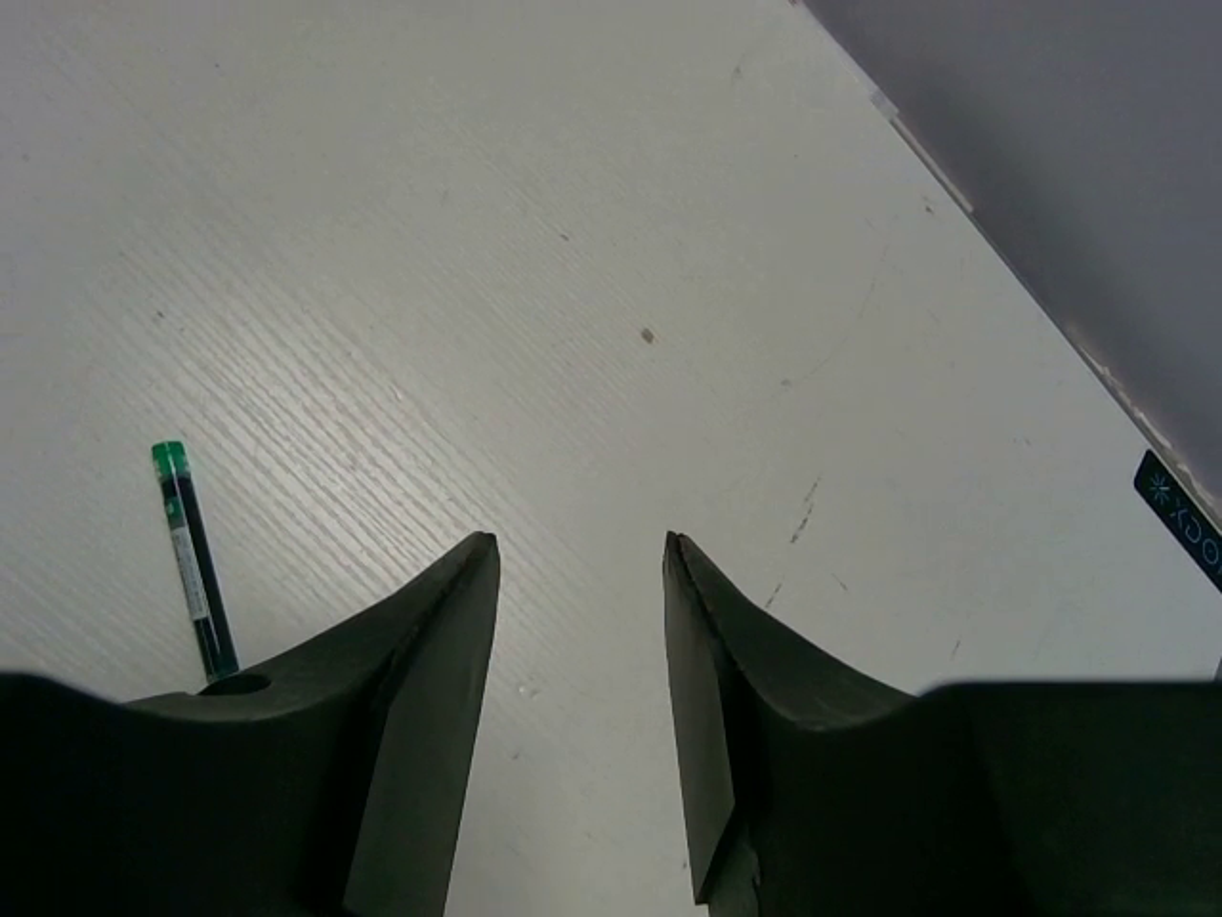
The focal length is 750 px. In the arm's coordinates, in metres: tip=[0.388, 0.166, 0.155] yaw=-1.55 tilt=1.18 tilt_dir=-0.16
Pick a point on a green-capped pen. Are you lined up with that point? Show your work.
Green-capped pen: pixel (191, 553)
Where the gripper would land, going straight down: (444, 604)
Offset right in the picture ≈ -0.084 m
Offset up in the picture ≈ 0.014 m
Picture right, in the arm's axes = (cos(yaw), sin(yaw)) = (cos(-1.55), sin(-1.55)) = (0.021, -1.000)
Picture up, in the arm's axes = (-sin(yaw), cos(yaw)) = (1.000, 0.021)
Move = offset right · picture right + offset up · picture up = -0.084 · (0.021, -1.000) + 0.014 · (1.000, 0.021) = (0.012, 0.084) m
Target = tip + move = (0.388, 0.166) + (0.012, 0.084) = (0.400, 0.250) m
Length of the move = √(0.012² + 0.084²) = 0.085 m
Lined up (within 0.02 m)? 0.085 ≥ 0.02, so no
